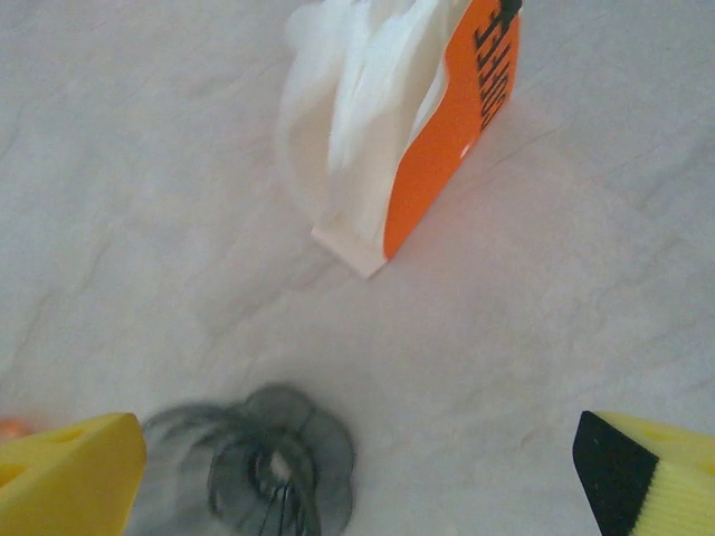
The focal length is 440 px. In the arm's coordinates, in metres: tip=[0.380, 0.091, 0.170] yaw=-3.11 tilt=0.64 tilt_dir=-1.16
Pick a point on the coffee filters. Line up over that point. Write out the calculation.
Coffee filters: at (369, 123)
Where the gripper would land: (432, 368)
Gap right in the image ≈ -0.011 m
Gap up in the image ≈ 0.098 m
Image right, in the arm's axes = (cos(yaw), sin(yaw)) = (cos(-3.11), sin(-3.11)) = (-1.000, -0.032)
Image up, in the arm's axes = (-sin(yaw), cos(yaw)) = (0.032, -1.000)
Move = gap right * image right + gap up * image up = -0.011 * (-1.000, -0.032) + 0.098 * (0.032, -1.000) = (0.014, -0.098) m
Target = tip + move = (0.380, 0.091) + (0.014, -0.098) = (0.394, -0.007) m
Length of the move = sqrt(0.014^2 + (-0.098)^2) = 0.099 m
Lined up already (within 0.02 m)? 0.099 >= 0.02, so no
